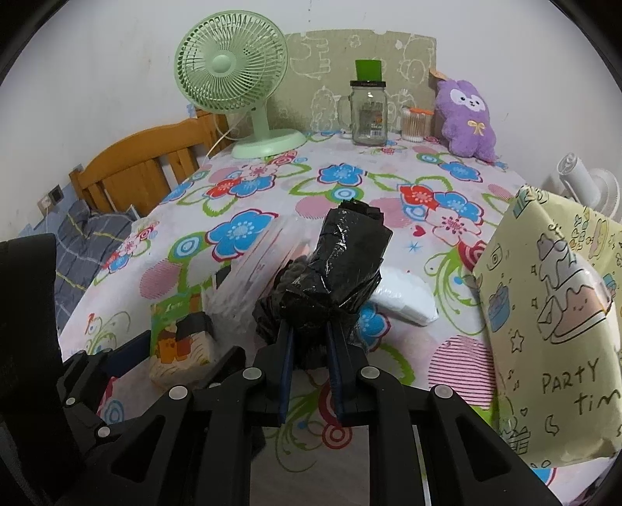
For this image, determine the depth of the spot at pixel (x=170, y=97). The range from the camera to the spot at pixel (x=170, y=97) is 488 millimeters.
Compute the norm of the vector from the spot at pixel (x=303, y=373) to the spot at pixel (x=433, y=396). Straight-line distance, the spot at pixel (x=303, y=373) to the spot at pixel (x=433, y=396): 96 millimeters.
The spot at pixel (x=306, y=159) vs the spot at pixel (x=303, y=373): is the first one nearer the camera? No.
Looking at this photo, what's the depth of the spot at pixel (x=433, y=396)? The spot at pixel (x=433, y=396) appears at a camera distance of 63 millimeters.
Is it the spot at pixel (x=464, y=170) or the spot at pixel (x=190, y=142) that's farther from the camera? Between the spot at pixel (x=464, y=170) and the spot at pixel (x=190, y=142), the greater distance from the camera belongs to the spot at pixel (x=190, y=142).
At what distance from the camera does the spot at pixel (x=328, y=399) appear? The photo places the spot at pixel (x=328, y=399) at a depth of 129 millimeters.
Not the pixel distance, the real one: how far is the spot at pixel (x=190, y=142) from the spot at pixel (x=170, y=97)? The spot at pixel (x=190, y=142) and the spot at pixel (x=170, y=97) sit about 176 millimeters from each other.
